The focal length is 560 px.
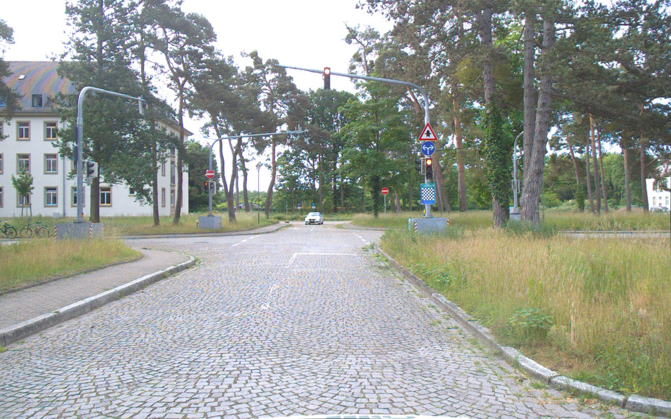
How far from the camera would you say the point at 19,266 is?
41.1 ft

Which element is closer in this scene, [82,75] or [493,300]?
[493,300]

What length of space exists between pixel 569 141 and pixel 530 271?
246 feet

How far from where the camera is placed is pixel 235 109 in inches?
1788

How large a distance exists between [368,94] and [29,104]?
130 ft

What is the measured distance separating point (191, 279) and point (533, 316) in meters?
8.88

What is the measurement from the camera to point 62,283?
11.6 m

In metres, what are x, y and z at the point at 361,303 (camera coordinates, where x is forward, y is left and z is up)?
(9.49, -0.34, -1.56)

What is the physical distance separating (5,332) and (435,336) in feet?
17.9

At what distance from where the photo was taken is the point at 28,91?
217ft

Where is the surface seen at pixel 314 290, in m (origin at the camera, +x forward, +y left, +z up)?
(10.93, 0.51, -1.56)

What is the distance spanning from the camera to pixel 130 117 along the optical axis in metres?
36.2

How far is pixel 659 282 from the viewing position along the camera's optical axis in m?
6.86

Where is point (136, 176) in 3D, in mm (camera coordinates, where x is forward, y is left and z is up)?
(34593, 12526, 1736)

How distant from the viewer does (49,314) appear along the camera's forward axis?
835 centimetres

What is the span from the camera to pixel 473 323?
7.88 meters

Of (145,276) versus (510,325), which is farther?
(145,276)

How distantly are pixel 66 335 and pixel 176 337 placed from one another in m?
1.67

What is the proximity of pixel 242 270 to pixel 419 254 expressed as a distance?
4.86m

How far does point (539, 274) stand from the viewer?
837 cm

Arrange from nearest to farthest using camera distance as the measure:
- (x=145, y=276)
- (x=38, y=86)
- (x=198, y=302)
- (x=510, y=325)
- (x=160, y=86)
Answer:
(x=510, y=325) → (x=198, y=302) → (x=145, y=276) → (x=160, y=86) → (x=38, y=86)

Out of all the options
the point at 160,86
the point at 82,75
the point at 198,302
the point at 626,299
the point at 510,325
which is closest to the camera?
the point at 510,325

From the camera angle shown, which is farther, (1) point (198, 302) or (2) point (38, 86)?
(2) point (38, 86)
